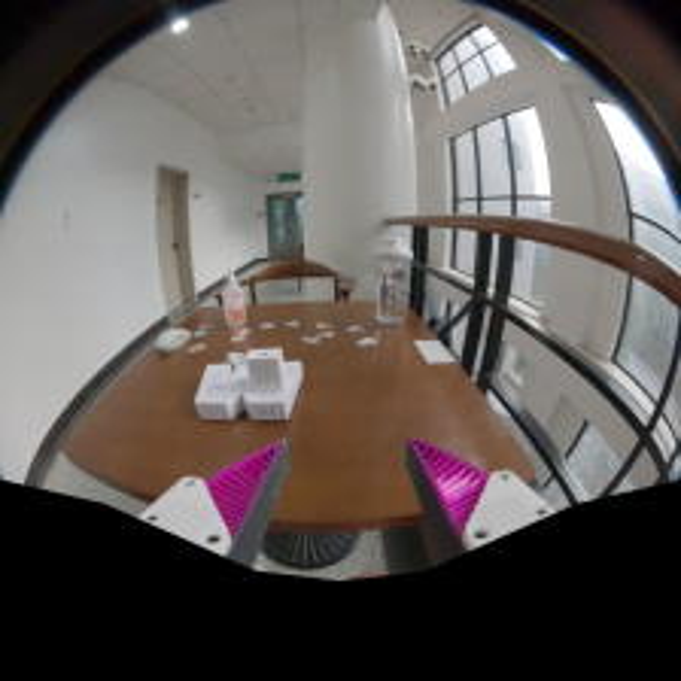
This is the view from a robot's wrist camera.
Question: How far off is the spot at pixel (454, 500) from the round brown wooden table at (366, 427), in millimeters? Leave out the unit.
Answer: 246

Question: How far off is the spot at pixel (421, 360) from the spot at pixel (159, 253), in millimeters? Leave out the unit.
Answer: 3555

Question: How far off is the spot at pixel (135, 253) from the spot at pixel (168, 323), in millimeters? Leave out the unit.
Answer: 1065

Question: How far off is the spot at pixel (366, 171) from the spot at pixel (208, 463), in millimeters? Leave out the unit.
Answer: 1663

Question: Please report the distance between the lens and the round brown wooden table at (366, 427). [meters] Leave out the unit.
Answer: 0.326

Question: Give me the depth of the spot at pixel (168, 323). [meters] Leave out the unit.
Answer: 2.838

